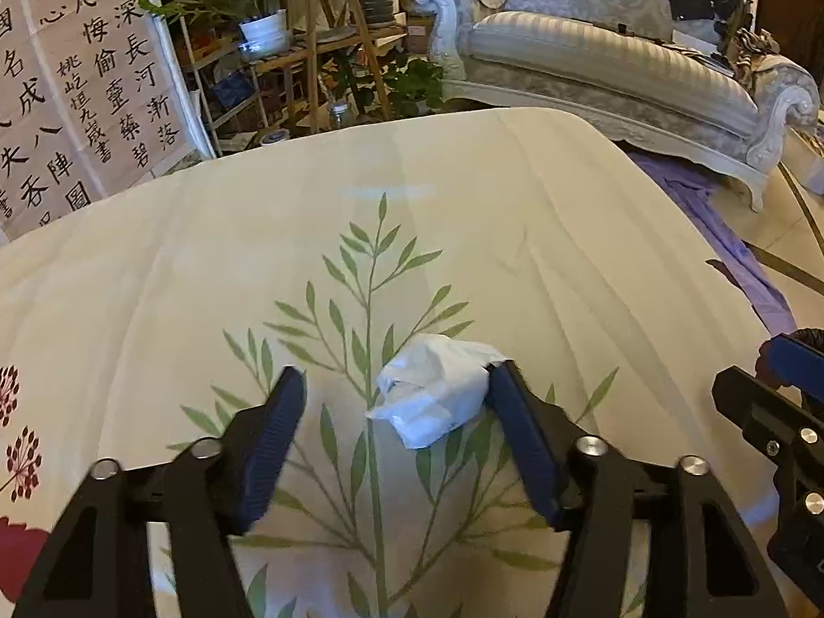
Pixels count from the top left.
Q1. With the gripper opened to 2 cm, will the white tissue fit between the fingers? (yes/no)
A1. No.

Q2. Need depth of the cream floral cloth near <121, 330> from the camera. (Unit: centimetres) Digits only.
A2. 15.9

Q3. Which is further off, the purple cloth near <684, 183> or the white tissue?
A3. purple cloth

